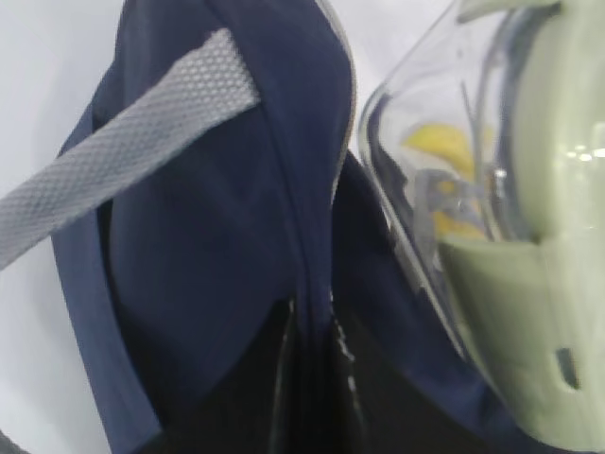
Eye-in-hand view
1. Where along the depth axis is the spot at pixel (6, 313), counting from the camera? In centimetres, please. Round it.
The estimated depth of the spot at pixel (6, 313) from the camera is 24 centimetres.
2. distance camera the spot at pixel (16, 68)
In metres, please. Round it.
Relative to the camera, the spot at pixel (16, 68) sits at a depth of 0.29 metres.
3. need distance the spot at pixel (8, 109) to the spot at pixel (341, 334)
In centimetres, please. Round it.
In the real scene, the spot at pixel (8, 109) and the spot at pixel (341, 334) are separated by 27 centimetres, point to point.
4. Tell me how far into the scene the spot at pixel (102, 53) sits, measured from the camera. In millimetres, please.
The distance from the camera to the spot at pixel (102, 53) is 320 millimetres.
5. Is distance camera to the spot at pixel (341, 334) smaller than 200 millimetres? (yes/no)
yes
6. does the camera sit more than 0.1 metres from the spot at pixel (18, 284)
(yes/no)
yes
